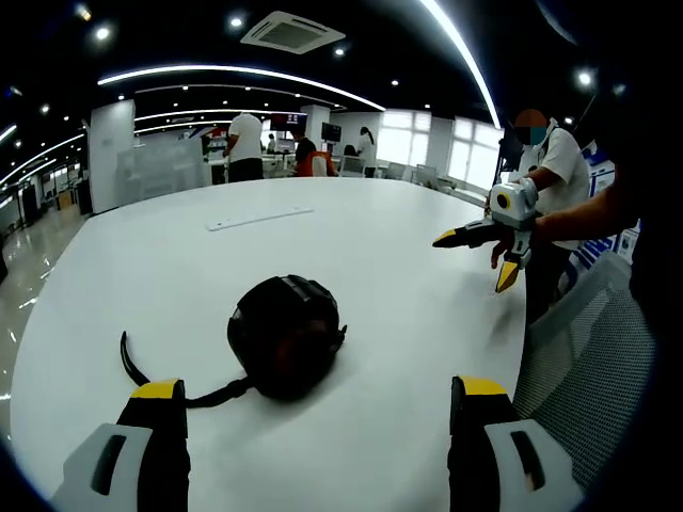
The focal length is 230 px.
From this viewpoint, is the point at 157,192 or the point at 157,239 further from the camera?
the point at 157,192

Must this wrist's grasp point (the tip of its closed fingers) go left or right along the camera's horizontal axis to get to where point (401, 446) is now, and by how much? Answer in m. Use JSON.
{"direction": "right", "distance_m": 0.053}

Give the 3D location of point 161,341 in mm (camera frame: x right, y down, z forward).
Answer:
(-179, 77, 185)

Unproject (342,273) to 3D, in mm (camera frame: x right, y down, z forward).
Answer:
(19, 5, 341)

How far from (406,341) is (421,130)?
670.2cm

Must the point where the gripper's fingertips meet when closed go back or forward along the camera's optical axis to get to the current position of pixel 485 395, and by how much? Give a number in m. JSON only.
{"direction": "back", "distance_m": 0.046}

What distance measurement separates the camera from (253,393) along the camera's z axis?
6.38 inches

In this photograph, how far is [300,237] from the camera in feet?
1.458

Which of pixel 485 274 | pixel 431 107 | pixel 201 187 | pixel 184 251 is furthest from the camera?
pixel 431 107

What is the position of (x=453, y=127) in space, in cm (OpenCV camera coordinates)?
(322.3, -371.3, 435.9)

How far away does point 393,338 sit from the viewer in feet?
0.766

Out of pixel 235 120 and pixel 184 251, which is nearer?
pixel 184 251

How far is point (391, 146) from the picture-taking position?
5.880m

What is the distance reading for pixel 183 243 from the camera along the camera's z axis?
0.379m

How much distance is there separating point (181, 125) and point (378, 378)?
7.777 metres

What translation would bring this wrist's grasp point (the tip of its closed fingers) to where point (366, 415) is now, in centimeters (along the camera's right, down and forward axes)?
(2.7, 6.0, 3.9)

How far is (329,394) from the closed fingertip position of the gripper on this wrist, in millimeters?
72

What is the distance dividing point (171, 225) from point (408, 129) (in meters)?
6.792

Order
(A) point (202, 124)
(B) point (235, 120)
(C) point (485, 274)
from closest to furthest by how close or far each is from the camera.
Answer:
(C) point (485, 274) → (B) point (235, 120) → (A) point (202, 124)

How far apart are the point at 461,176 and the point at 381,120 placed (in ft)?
10.062

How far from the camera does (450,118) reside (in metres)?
4.308

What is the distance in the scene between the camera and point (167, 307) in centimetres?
22.9

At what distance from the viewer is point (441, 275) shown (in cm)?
36.7

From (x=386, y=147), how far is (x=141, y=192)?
6791 millimetres

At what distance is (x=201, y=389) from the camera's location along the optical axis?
15.3 centimetres

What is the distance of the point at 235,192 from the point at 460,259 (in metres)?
0.774
